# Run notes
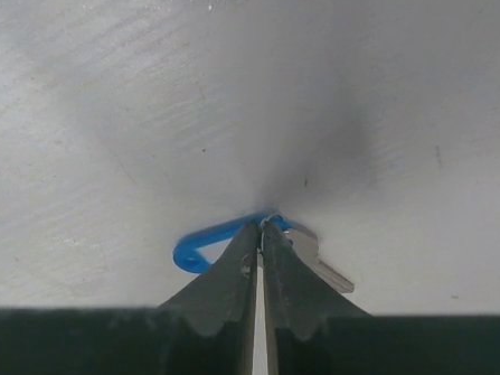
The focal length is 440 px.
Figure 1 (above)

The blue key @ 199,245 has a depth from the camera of 16.9 cm.
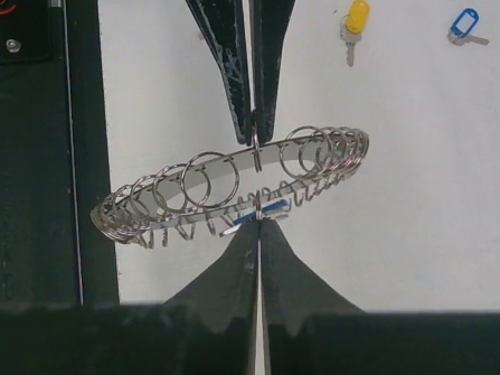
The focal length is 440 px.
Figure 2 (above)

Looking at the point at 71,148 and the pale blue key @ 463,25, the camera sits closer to the point at 71,148.
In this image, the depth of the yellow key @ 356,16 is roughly 50.3 cm.
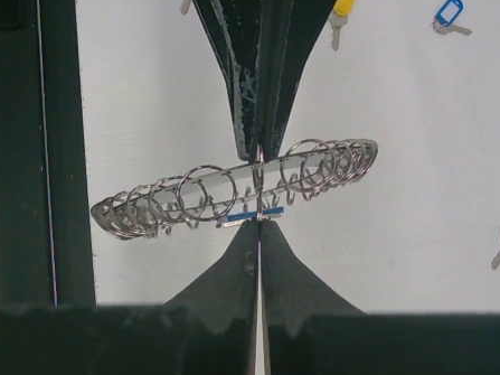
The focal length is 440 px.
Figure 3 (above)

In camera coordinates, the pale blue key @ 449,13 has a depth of 52.2 cm.
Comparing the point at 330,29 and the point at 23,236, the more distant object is the point at 330,29.
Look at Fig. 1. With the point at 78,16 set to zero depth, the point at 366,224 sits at 5.0 cm.
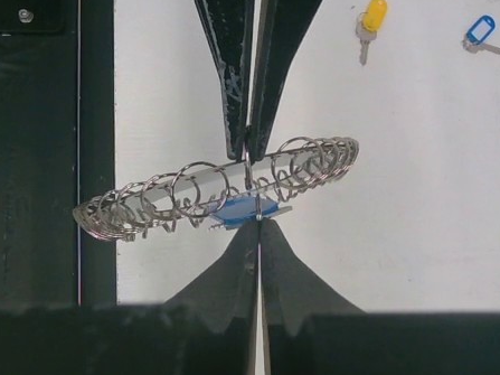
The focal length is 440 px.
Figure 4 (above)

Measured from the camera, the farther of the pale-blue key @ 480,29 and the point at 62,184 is the pale-blue key @ 480,29.
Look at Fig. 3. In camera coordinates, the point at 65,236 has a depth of 41.1 cm.
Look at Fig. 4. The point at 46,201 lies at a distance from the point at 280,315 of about 40.1 cm.
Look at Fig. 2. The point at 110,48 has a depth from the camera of 47.2 cm.
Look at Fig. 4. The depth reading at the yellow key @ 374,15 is 49.6 cm.
